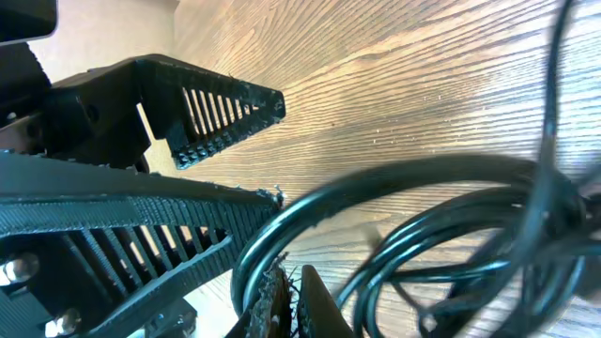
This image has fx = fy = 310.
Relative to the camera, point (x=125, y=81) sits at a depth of 0.15 meters.
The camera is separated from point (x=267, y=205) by 0.08 meters.
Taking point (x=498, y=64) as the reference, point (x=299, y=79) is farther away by 0.18 meters.
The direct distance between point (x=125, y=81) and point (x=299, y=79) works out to 0.27 meters.
